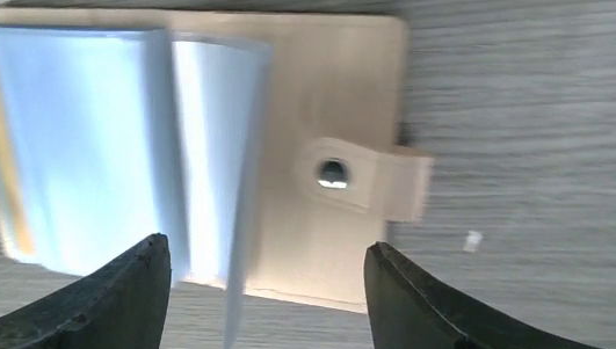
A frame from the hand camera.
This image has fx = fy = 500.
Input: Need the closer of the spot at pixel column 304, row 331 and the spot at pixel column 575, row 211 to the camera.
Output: spot at pixel column 575, row 211
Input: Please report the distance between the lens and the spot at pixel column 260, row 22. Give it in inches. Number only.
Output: 6.4
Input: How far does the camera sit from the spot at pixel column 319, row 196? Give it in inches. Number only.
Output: 7.2
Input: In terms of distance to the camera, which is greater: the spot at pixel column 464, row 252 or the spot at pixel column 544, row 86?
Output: spot at pixel column 464, row 252
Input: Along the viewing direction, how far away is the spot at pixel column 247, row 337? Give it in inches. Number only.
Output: 8.4
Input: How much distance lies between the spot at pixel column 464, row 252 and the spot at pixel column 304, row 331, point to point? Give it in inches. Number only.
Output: 2.9
